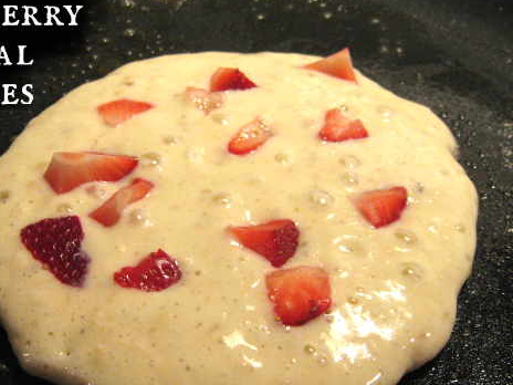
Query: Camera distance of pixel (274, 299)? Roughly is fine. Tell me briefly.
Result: The distance between the lens and pixel (274, 299) is 259 mm.
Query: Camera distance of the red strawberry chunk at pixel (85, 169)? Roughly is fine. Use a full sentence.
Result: The distance between the lens and the red strawberry chunk at pixel (85, 169) is 283 mm.
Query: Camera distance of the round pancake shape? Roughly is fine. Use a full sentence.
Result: The distance between the lens and the round pancake shape is 263 mm.
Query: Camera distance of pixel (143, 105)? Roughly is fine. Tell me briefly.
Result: The distance between the lens and pixel (143, 105) is 304 mm.
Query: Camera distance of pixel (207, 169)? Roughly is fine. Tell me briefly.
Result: The distance between the lens and pixel (207, 169) is 285 mm.
